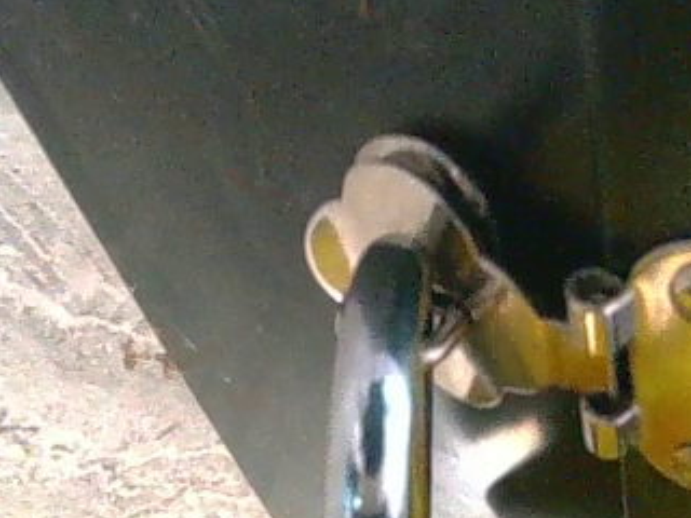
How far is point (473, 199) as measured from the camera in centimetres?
6.9

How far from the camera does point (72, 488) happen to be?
122mm

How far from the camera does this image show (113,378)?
123 mm

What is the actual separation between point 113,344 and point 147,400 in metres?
0.013

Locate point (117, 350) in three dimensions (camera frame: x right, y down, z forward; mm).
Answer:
(-33, 13, 122)

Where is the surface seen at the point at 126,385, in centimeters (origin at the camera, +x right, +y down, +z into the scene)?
(-3.2, 1.9, 12.5)

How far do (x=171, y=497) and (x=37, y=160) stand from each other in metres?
0.063

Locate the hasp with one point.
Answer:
(430, 219)

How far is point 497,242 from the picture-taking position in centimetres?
7.1

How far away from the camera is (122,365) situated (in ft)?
0.404

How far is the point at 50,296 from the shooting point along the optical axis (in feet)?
0.363

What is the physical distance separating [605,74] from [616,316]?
0.020 meters

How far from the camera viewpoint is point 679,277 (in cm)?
6.2

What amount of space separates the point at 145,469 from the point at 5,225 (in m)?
0.049

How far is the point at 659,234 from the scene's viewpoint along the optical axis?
0.201ft
